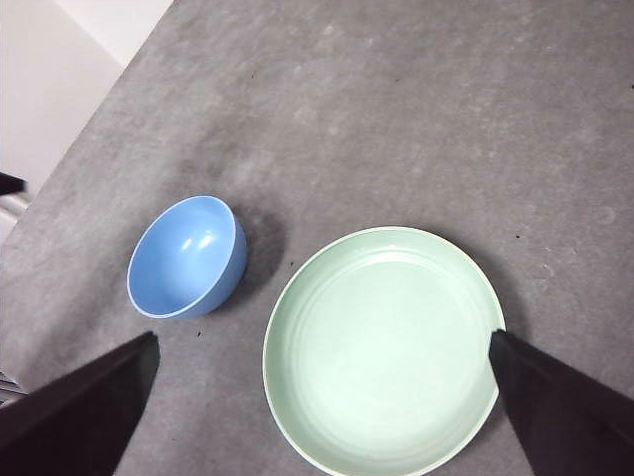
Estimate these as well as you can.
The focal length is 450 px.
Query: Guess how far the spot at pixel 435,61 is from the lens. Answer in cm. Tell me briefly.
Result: The spot at pixel 435,61 sits 49.6 centimeters from the camera.
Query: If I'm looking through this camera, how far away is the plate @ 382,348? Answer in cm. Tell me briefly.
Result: The estimated depth of the plate @ 382,348 from the camera is 37.3 centimeters.
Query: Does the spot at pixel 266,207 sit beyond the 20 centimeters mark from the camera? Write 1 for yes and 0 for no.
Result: 1
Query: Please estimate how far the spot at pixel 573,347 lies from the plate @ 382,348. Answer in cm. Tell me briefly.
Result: Measured in 3D, the distance from the spot at pixel 573,347 to the plate @ 382,348 is 13.9 centimeters.
